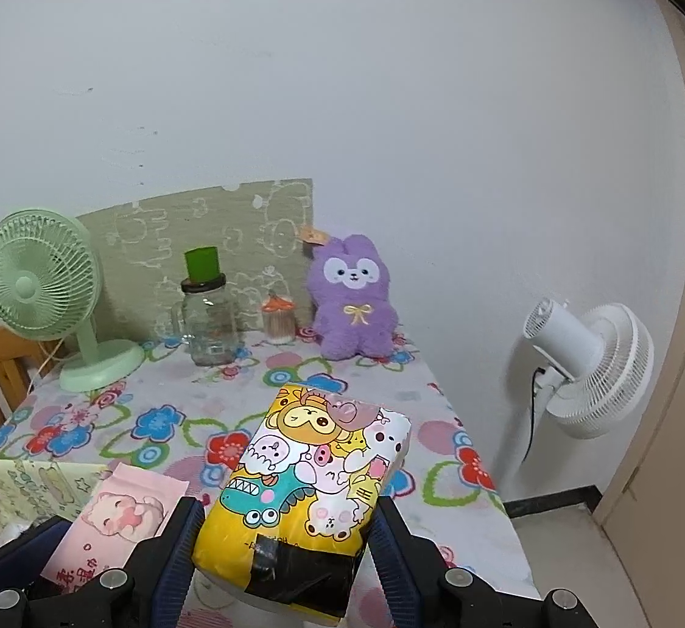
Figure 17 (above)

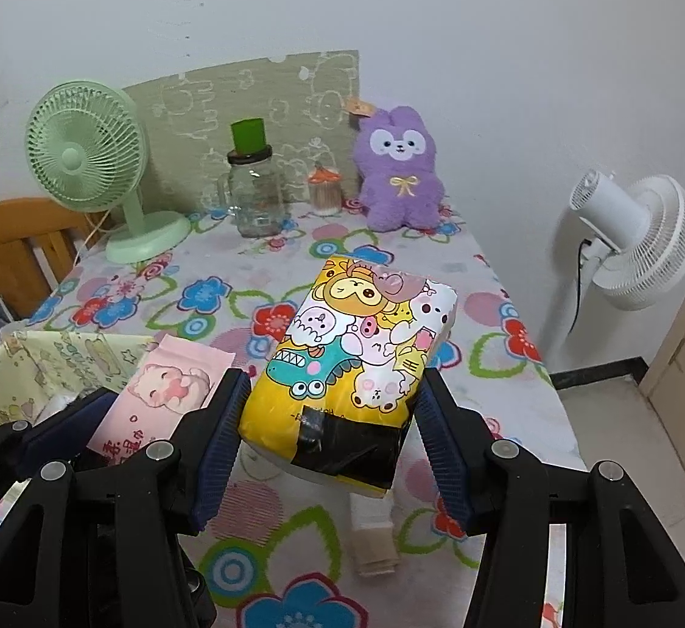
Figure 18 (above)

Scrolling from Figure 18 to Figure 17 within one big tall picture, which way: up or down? up
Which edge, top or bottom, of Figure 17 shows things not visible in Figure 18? top
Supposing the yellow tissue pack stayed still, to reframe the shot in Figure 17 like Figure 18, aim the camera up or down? down
